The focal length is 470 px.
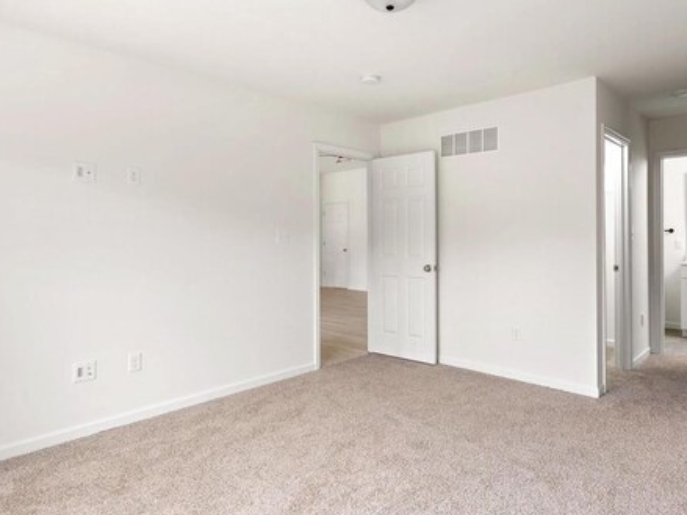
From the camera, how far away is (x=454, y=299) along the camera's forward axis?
437 centimetres

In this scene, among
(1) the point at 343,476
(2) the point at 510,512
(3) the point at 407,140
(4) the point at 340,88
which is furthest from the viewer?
(3) the point at 407,140

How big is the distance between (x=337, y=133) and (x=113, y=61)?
199cm

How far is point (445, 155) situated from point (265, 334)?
2.28 meters

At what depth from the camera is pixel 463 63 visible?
3105 mm

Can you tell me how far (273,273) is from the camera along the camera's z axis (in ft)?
13.3

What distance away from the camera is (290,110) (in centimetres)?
409

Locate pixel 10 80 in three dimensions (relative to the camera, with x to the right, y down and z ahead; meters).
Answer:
(-1.84, -0.99, 2.75)

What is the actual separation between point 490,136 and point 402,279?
161cm

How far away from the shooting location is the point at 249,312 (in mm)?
3902

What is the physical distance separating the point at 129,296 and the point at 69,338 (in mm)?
402

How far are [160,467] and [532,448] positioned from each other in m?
2.02

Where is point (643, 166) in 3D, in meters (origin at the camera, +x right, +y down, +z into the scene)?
(3.01, -0.91, 4.44)

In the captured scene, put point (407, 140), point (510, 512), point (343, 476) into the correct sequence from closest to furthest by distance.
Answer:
1. point (510, 512)
2. point (343, 476)
3. point (407, 140)

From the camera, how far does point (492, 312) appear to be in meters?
4.08

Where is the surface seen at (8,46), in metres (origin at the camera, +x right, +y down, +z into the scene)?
(-1.84, -1.18, 2.73)

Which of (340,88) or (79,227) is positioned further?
(340,88)

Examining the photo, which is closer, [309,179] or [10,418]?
[10,418]

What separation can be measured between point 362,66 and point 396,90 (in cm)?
60

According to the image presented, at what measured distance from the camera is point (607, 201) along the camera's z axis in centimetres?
479

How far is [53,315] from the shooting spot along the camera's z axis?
2959 mm

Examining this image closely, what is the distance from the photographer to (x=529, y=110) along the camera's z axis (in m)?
3.72

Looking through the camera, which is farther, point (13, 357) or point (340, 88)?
point (340, 88)
